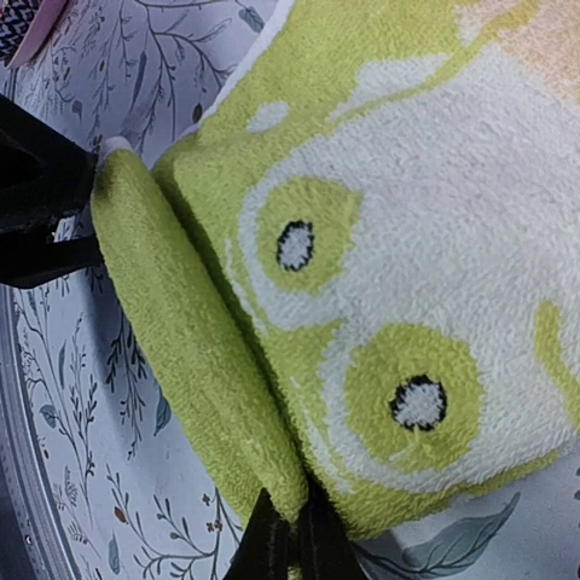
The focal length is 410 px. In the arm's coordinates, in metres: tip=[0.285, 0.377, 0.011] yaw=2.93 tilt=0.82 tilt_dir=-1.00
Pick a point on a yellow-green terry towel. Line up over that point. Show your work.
Yellow-green terry towel: pixel (393, 278)
Going straight down, the gripper lands at: (311, 488)
Error right in the picture ≈ 0.031 m
Error up in the picture ≈ 0.051 m
Picture right, in the arm's axes = (cos(yaw), sin(yaw)) = (cos(2.93), sin(2.93)) = (-0.978, 0.210)
Picture up, in the arm's axes = (-sin(yaw), cos(yaw)) = (-0.210, -0.978)
Move = error right × picture right + error up × picture up = 0.031 × (-0.978, 0.210) + 0.051 × (-0.210, -0.978) = (-0.041, -0.043) m
Goal = tip + move = (0.285, 0.377) + (-0.041, -0.043) = (0.244, 0.334) m
Distance to move = √((-0.041)² + (-0.043)²) = 0.059 m
Lined up before moving (within 0.02 m)? 0.059 ≥ 0.02, so no
